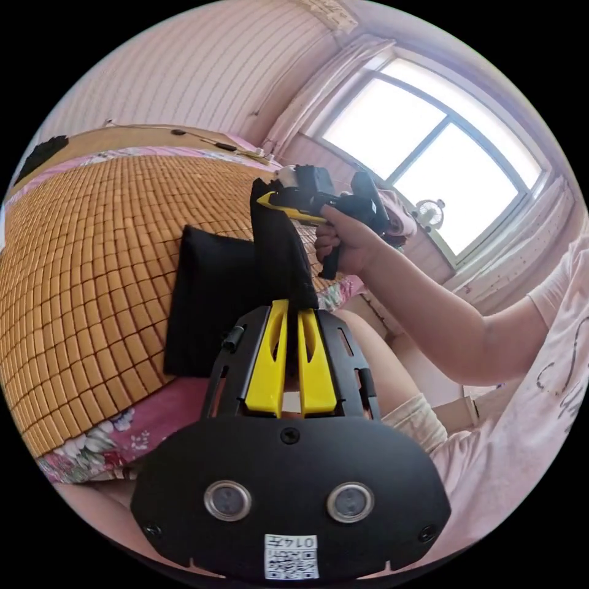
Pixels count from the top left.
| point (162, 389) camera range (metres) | 0.17 |
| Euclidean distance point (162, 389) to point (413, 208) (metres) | 2.03 |
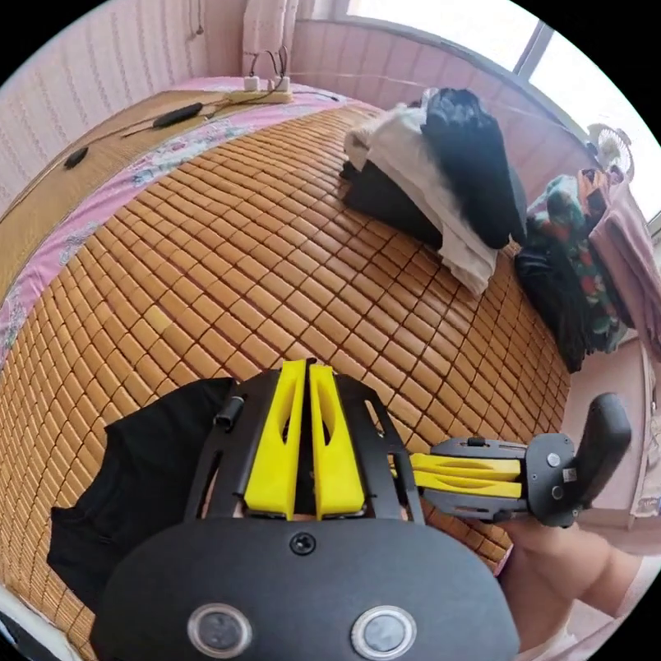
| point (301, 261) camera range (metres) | 0.31 |
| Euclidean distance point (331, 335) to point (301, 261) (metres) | 0.11 |
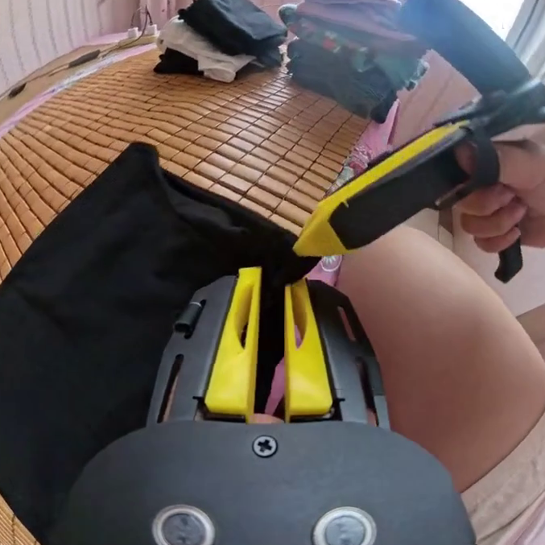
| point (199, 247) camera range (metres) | 0.20 |
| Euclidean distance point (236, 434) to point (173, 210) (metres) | 0.21 |
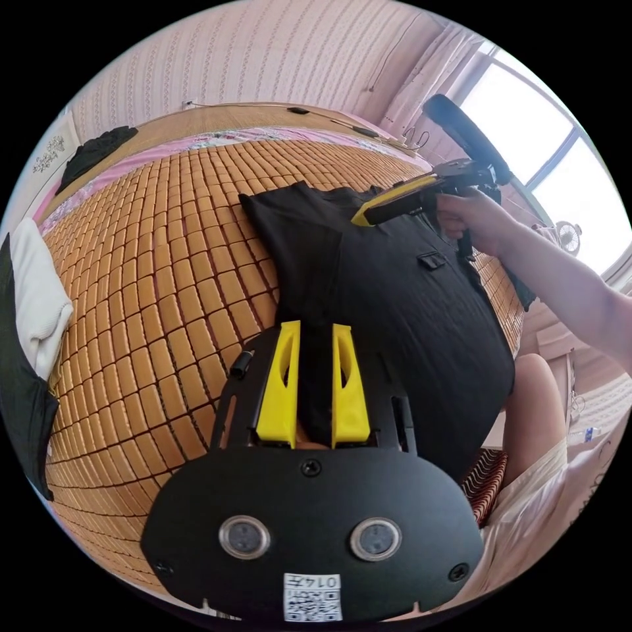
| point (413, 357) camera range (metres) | 0.23 |
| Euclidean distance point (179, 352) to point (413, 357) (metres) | 0.29 |
